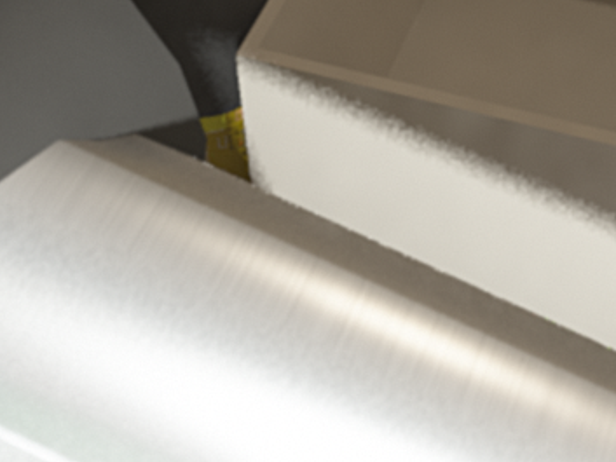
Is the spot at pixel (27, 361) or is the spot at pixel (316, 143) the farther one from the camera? The spot at pixel (316, 143)
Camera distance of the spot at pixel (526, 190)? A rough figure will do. 68 cm
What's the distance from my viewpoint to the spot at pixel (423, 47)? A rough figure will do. 100 cm
